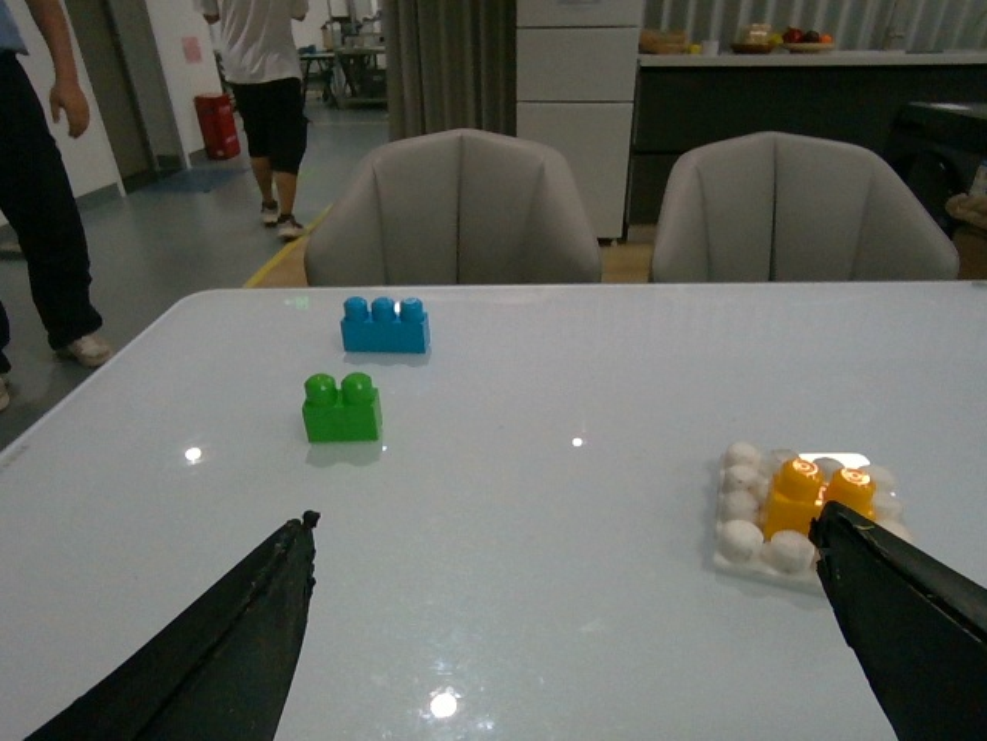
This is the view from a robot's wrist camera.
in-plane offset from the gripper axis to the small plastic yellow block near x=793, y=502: 8 inches right / 8 inches down.
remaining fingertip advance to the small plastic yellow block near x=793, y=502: 9 inches.
